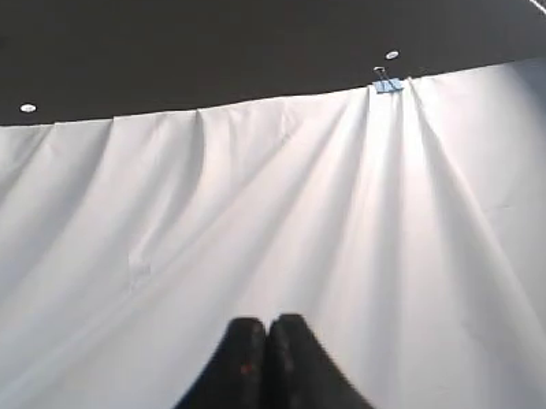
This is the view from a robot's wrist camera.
Tell me the distance from the viewpoint to the small bluish clip located at (386,84). [centimeters] Number only.
124.8
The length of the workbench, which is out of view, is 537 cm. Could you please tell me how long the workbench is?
The workbench is 537 cm long.
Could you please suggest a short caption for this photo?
White cloth hanging against a dark background
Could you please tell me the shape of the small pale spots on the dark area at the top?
Oval
For the spot at (383,211) and the spot at (260,378), whose distance to the camera is larger?
spot at (383,211)
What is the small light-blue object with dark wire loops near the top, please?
A binder clip
How far into the scene is the spot at (275,28), counting from the camera (centimeters)? Number only.
215.5
Estimate the distance that separates the spot at (260,378) and the small bluish clip located at (386,84). [centimeters] Number only.
119.9
